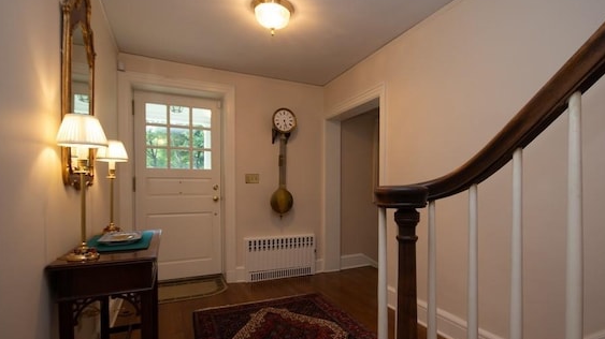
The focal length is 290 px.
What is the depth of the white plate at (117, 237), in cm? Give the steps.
Edge pixels: (99, 238), (142, 235)
Real span ~ 24.9 cm
Span in the image = sqrt((142 - 99)**2 + (238 - 235)**2) = 43 px
Distance from the camera = focal length * real span / span in the image = 290 * 24.9 / 43 = 167.9 cm
